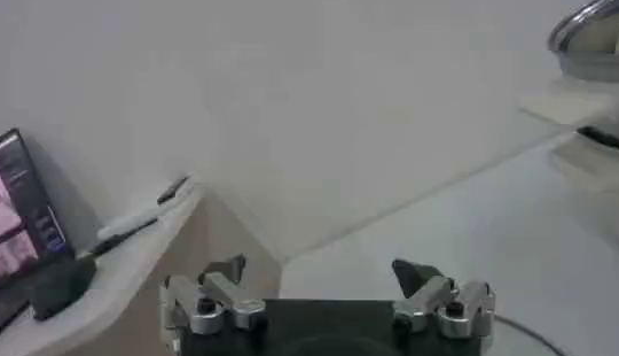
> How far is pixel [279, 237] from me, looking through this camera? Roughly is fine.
That's 72 cm.
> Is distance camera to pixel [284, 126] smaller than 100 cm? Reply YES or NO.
YES
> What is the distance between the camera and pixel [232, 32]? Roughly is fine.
59 cm, roughly.
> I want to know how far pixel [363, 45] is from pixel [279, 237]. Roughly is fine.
37 cm or so.
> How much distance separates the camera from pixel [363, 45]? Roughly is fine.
The depth is 59 cm.
